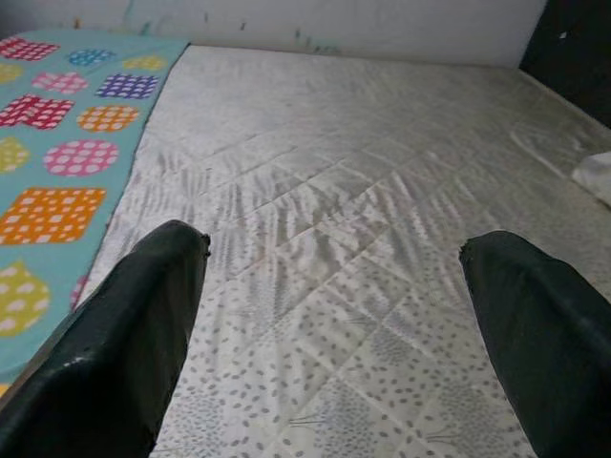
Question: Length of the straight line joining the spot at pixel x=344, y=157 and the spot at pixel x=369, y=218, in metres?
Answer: 0.205m

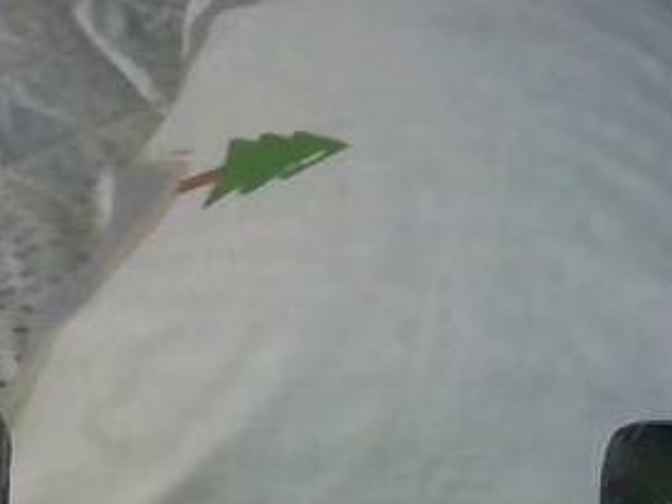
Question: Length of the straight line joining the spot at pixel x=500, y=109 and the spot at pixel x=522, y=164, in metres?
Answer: 0.032m

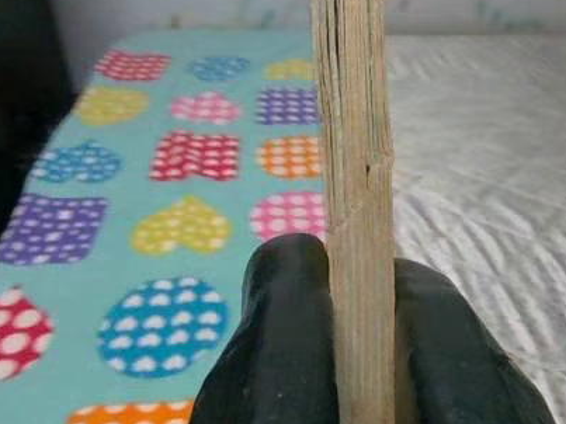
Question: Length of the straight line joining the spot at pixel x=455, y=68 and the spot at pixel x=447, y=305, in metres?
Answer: 1.179m

